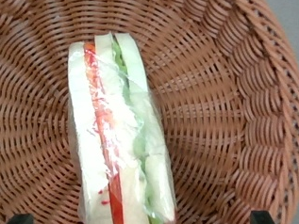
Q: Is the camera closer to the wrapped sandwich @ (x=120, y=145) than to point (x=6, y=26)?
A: yep
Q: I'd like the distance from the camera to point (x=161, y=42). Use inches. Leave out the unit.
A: 11.1
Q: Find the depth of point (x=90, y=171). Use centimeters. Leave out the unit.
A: 19.3
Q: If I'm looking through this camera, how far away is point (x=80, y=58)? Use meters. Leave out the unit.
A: 0.228
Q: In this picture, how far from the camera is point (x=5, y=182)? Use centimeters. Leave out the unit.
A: 30.3
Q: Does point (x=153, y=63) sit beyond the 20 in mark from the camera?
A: nope
